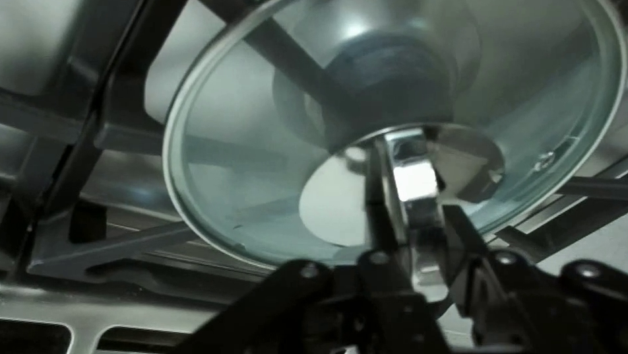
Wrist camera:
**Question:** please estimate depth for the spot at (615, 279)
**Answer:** 4.5 inches.

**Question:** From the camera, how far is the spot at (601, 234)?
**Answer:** 15.4 inches.

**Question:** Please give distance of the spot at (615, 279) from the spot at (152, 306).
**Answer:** 9.0 inches.

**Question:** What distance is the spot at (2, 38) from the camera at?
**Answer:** 7.8 inches.

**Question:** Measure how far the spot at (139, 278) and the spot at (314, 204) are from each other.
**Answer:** 5.0 inches.

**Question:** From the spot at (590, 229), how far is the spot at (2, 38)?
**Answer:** 12.4 inches.

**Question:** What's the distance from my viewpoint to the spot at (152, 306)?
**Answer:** 10.6 inches.

